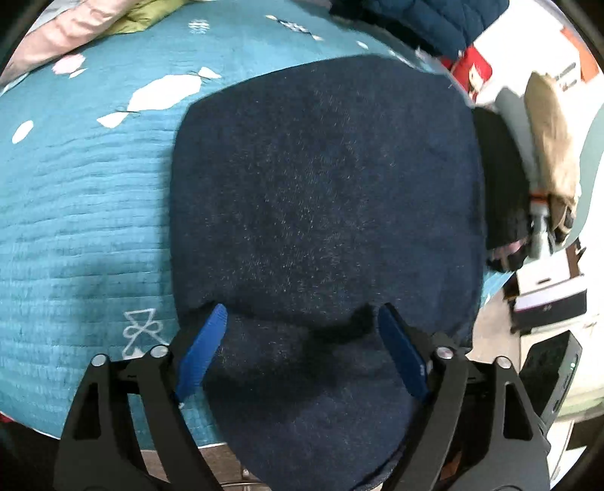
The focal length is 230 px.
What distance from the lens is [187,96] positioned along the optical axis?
0.690 ft

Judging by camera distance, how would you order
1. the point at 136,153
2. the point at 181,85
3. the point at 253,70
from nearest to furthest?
the point at 136,153 → the point at 181,85 → the point at 253,70

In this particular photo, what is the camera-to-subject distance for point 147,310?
0.136m

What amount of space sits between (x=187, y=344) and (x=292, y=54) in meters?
0.464

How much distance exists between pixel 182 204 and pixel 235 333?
91 mm

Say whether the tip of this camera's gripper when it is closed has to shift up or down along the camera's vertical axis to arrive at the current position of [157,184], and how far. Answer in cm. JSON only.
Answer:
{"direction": "up", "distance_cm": 8.6}

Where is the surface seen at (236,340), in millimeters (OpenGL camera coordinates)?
(-41, -61, -132)

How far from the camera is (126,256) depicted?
140 mm

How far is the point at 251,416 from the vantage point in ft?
0.418

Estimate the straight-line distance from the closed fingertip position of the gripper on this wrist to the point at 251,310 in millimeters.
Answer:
31

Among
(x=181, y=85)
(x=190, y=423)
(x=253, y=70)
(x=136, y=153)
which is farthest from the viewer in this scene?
(x=253, y=70)

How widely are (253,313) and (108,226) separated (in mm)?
139

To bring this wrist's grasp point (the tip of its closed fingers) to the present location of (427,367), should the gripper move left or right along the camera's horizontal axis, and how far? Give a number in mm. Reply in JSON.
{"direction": "right", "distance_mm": 44}

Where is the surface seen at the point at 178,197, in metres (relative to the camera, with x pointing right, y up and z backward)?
(-0.084, 0.031, -0.140)

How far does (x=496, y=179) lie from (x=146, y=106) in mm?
518

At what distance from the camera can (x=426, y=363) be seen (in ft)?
0.213

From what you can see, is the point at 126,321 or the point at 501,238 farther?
the point at 501,238

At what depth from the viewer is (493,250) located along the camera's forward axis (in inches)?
12.44

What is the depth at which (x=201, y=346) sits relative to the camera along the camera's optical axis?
3.22 inches

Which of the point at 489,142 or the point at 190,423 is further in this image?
the point at 489,142

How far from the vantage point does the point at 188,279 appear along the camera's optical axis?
0.136 metres

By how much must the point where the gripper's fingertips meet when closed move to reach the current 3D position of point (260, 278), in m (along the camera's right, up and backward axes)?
(-0.024, 0.014, -0.003)

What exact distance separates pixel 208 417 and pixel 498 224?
460 mm

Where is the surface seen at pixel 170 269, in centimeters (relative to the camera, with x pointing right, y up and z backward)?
(-9.9, -1.9, -15.3)

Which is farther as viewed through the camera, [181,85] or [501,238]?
[501,238]

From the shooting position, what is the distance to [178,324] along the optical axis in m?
0.143

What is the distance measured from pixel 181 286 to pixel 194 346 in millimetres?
72
